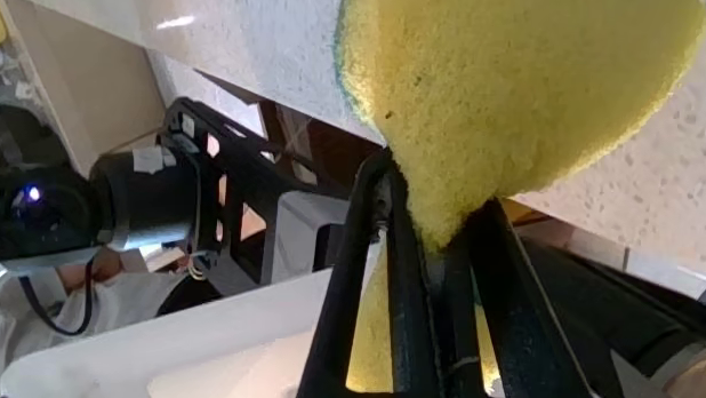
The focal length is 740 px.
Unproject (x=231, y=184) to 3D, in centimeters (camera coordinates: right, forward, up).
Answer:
(-10.5, 63.7, 1.2)

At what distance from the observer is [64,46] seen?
1.291m

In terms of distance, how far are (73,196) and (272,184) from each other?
16.1 cm

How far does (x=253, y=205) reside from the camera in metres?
0.614

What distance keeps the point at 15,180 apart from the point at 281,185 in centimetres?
20.4

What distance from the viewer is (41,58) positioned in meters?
1.273

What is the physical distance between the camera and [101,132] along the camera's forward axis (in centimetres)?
139.1

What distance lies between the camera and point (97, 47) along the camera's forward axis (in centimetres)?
133.2

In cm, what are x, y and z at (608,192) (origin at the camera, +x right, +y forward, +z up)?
(9.1, 26.3, 0.2)

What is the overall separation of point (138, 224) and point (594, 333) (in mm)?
378

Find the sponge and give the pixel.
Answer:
(510, 17)

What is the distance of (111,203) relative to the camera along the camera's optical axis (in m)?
0.620

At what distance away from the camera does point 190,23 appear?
1.749 ft

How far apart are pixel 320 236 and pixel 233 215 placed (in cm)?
14.8

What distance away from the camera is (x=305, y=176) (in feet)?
1.902
